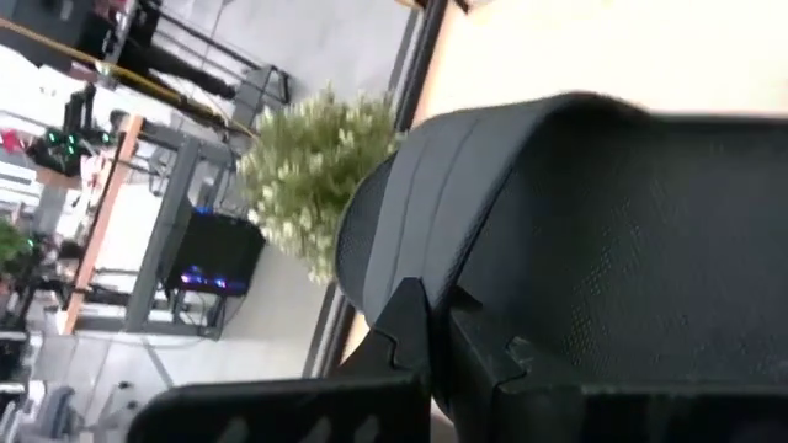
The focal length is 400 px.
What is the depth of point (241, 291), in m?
2.523
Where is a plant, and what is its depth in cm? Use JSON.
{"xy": [326, 139], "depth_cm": 35.0}
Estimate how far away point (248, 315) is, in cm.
245.3
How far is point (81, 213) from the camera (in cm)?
232.1
